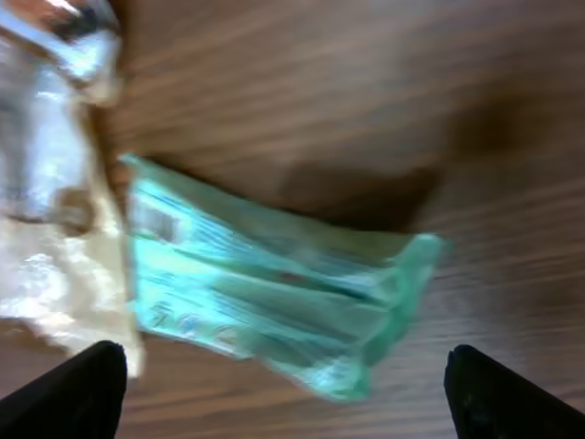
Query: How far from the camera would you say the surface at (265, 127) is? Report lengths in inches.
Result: It's 5.9 inches away.
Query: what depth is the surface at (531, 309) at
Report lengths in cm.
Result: About 14.6 centimeters from the camera.
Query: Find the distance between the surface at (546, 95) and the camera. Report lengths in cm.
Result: I'd say 12.0 centimeters.
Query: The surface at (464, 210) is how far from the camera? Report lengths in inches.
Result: Estimated at 5.5 inches.
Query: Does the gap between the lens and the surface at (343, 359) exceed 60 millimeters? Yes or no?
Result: Yes
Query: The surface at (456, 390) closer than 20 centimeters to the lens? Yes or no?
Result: Yes
